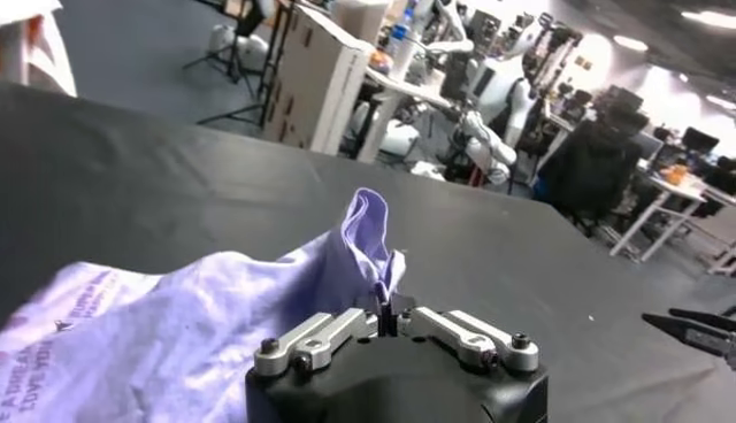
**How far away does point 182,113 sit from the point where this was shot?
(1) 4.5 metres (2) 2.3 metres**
2

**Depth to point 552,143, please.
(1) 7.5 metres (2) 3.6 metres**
2

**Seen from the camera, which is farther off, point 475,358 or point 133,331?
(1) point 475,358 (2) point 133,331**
2

